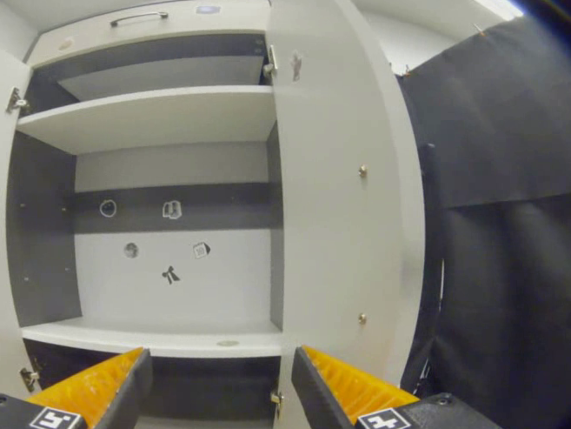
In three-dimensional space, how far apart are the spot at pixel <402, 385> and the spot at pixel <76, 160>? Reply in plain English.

The Euclidean distance from the spot at pixel <402, 385> to the spot at pixel <76, 160> measures 1.625 meters.

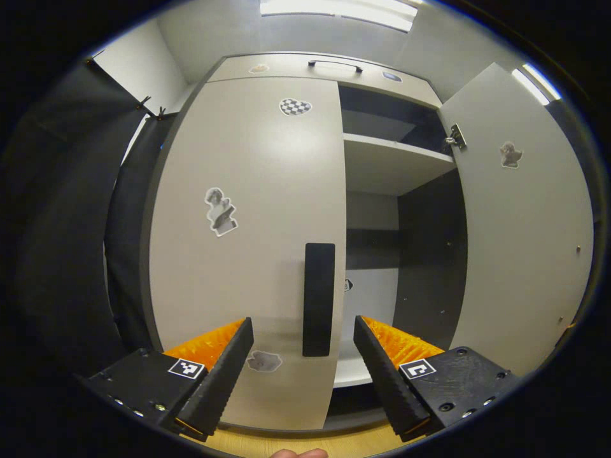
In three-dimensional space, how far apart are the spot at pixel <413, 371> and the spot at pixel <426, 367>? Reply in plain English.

The Euclidean distance from the spot at pixel <413, 371> to the spot at pixel <426, 367> measures 0.007 meters.

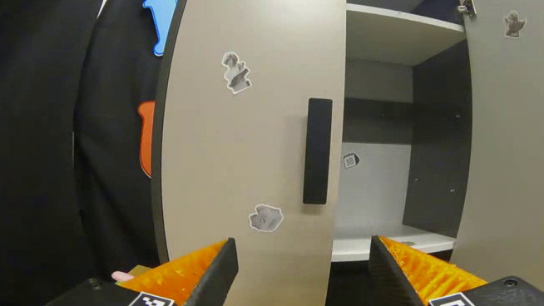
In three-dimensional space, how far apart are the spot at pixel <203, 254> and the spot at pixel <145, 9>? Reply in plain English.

The Euclidean distance from the spot at pixel <203, 254> to the spot at pixel <145, 9> measures 0.638 meters.

